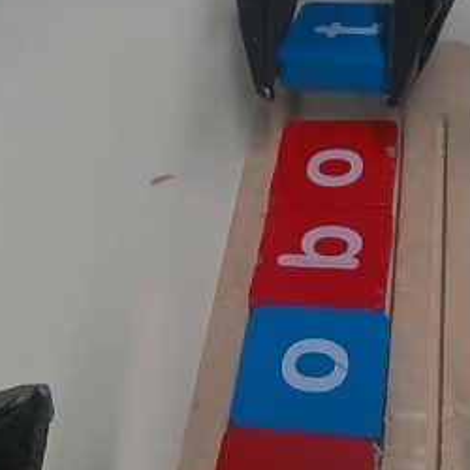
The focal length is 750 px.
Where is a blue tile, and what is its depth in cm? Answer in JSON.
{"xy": [313, 361], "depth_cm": 14.3}
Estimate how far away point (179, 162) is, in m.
0.198
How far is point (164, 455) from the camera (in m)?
0.148
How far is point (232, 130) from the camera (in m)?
0.203
